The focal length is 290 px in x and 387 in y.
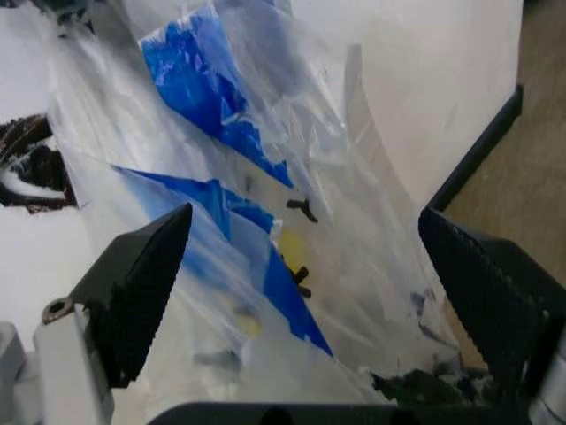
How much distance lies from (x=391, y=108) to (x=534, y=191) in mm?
349

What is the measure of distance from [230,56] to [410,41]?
28.9 cm

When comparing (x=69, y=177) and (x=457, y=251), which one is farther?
(x=69, y=177)

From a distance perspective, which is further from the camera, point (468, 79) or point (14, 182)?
point (468, 79)

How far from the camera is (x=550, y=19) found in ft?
2.21

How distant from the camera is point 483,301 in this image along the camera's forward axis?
0.09 m

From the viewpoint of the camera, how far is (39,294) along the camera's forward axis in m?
0.27

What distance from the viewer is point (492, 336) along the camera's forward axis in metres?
0.09

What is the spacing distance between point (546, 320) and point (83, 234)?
0.32m

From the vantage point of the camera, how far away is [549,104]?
0.59 meters

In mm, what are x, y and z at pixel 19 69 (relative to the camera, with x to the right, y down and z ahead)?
(-191, -78, 206)

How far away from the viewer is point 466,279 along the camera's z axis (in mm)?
96

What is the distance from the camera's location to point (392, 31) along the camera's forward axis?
361 mm

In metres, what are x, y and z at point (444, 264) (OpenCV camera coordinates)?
(0.061, 0.014, 0.108)

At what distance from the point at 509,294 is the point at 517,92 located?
0.69 meters

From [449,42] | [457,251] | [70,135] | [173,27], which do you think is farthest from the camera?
[449,42]

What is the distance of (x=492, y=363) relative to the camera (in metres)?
0.09
